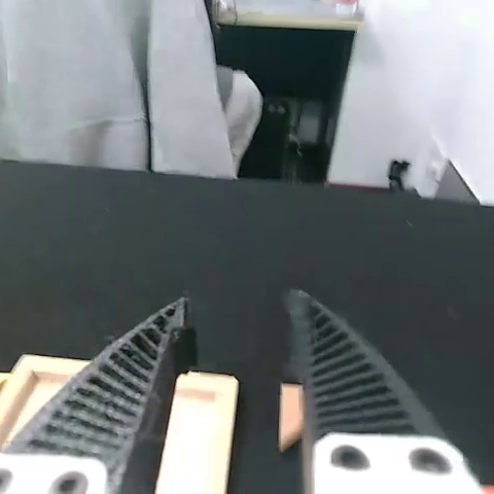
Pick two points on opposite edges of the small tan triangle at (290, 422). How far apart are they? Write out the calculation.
Actual span ≈ 3.3 cm
Endpoints: (290, 446), (292, 384)
Apparent span = √((292 - 290)² + (446 - 384)²) = 62 px
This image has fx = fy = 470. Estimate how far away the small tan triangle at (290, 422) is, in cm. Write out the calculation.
Depth = focal length · actual span / apparent span = 470 · 3.3 / 62 = 25.0 cm
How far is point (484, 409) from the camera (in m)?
0.246
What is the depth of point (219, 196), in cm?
43.1
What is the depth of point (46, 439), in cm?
8.2
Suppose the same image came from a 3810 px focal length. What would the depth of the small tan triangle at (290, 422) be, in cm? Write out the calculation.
Depth = focal length · actual span / apparent span = 3810 · 3.3 / 62 = 202.8 cm
